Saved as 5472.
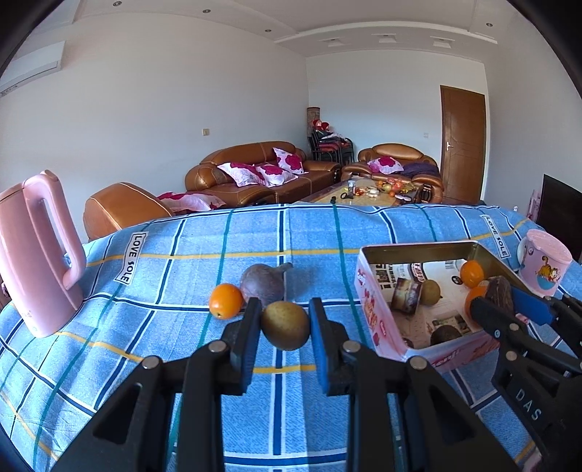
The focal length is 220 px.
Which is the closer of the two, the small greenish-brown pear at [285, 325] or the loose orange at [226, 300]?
The small greenish-brown pear

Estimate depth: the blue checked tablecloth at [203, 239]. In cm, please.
30.2 centimetres

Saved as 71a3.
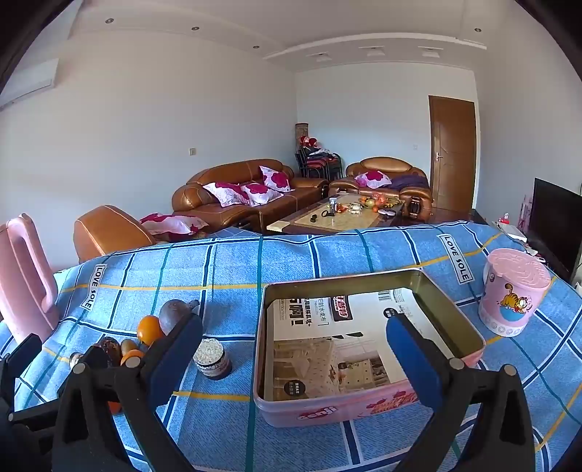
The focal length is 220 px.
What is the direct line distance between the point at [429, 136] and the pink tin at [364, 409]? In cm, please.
424.1 centimetres

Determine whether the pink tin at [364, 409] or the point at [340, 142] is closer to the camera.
The pink tin at [364, 409]

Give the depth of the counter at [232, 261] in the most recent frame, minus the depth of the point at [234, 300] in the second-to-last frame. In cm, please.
9.6 centimetres

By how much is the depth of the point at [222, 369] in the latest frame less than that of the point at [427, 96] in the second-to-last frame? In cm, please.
238.3 centimetres

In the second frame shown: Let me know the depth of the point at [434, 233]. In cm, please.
32.4 centimetres

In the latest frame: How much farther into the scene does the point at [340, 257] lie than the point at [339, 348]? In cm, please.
9.9 centimetres

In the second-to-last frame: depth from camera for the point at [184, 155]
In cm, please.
215.0 centimetres

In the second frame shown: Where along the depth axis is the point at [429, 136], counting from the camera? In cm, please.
299.5 centimetres

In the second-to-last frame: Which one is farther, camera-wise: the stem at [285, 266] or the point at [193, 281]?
The point at [193, 281]

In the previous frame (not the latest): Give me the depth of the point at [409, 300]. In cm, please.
18.8 centimetres

